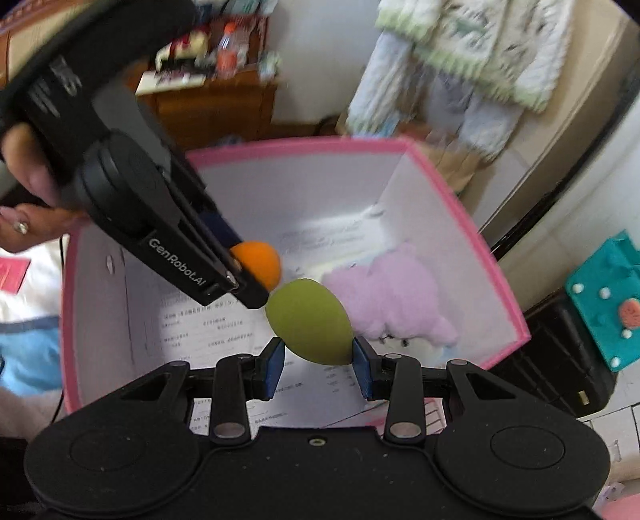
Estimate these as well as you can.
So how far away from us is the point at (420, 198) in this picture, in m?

The depth is 0.248 m.

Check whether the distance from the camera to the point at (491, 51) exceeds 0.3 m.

yes

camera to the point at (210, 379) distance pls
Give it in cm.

9.5 cm.

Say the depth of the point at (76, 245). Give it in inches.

I'd say 5.6 in.

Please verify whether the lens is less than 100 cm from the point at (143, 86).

yes

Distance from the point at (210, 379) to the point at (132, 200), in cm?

Around 6.5 cm.

